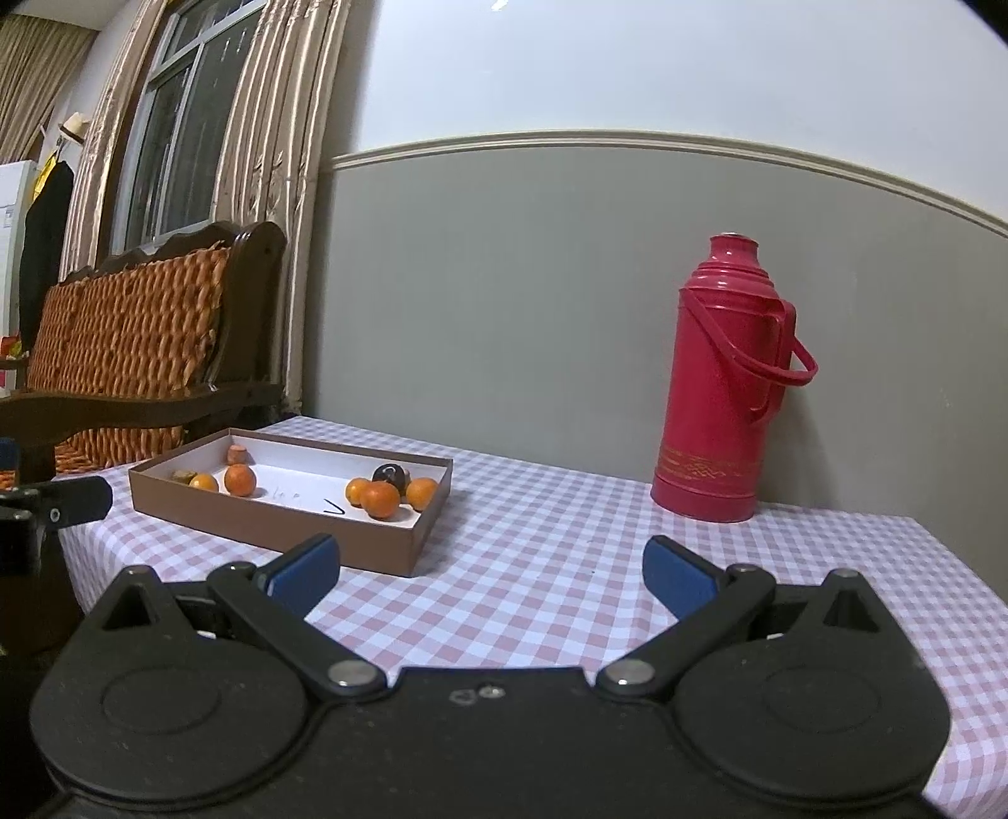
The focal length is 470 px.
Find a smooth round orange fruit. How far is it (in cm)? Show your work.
Location: (379, 499)
Opposite edges: (366, 486), (394, 513)
Size in the image = sqrt((394 - 366)^2 + (513 - 486)^2) = 39 px
Real size ≈ 4.0 cm
Depth = focal length * real size / size in the image = 470 * 4.0 / 39 = 48.2 cm
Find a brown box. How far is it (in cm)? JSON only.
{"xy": [299, 473], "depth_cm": 57.9}
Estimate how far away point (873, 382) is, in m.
0.560
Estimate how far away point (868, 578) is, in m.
0.378
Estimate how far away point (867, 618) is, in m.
0.063
